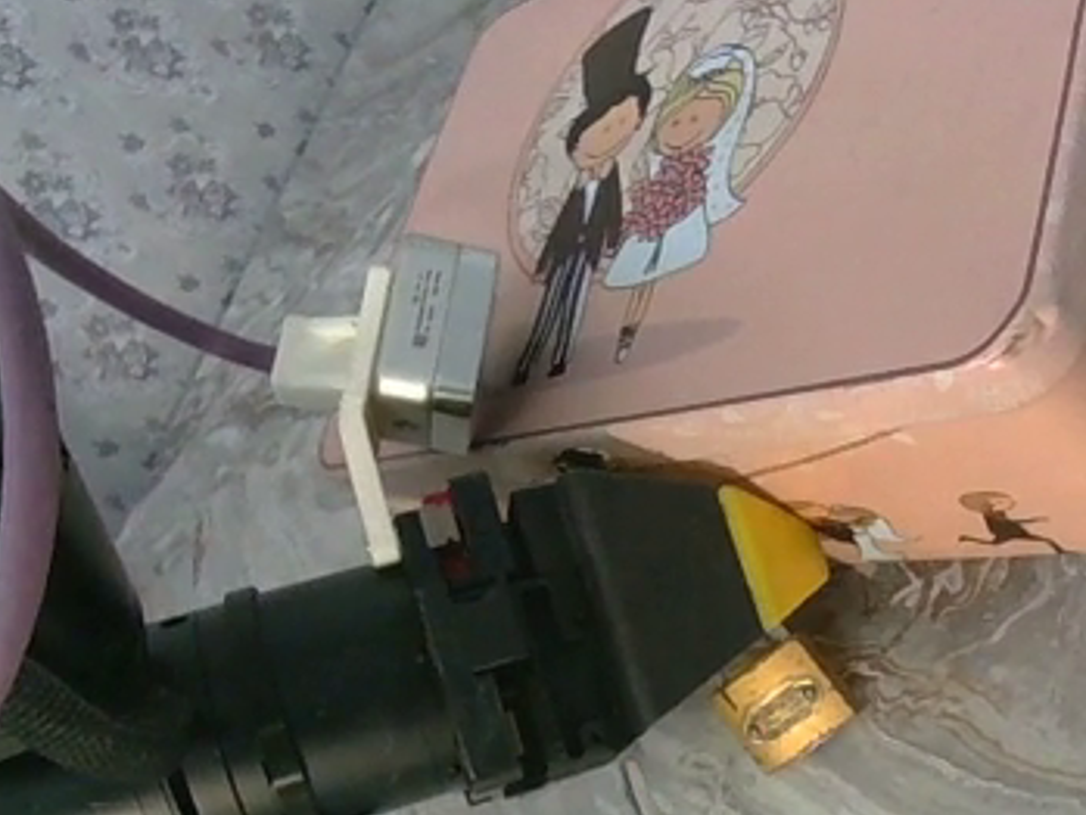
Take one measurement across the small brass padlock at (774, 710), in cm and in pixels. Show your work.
True size: about 2.7 cm
Edge pixels: (740, 738), (823, 672)
Apparent size = sqrt((823 - 740)^2 + (738 - 672)^2) = 106 px
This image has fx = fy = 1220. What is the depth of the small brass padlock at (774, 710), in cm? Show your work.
Depth = focal length * true size / apparent size = 1220 * 2.7 / 106 = 31.1 cm
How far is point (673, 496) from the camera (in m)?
0.265
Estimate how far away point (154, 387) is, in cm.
75.1
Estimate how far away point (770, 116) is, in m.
0.280
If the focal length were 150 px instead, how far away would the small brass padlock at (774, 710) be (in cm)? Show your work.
Depth = focal length * true size / apparent size = 150 * 2.7 / 106 = 3.8 cm
